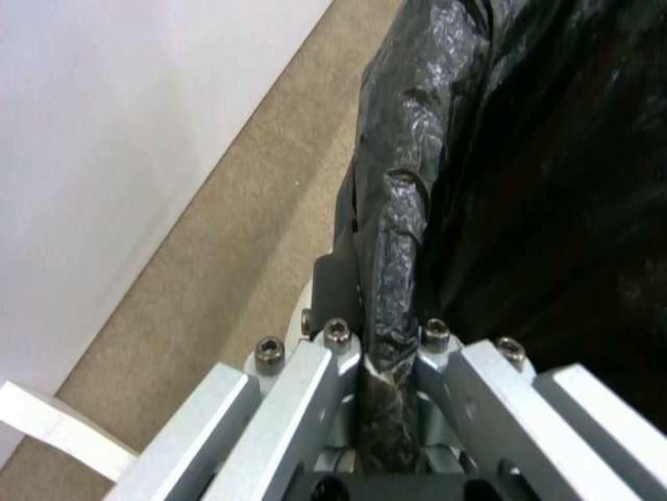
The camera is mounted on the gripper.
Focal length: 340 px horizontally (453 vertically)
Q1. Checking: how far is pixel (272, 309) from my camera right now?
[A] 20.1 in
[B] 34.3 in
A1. A

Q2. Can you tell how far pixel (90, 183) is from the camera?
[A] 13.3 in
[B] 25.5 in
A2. A

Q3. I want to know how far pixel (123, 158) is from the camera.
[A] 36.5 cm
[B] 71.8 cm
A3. A

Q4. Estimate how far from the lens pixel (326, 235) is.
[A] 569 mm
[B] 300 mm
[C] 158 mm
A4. A

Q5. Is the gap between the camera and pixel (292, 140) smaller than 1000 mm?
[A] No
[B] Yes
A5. B

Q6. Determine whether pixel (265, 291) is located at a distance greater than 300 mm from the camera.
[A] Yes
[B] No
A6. A

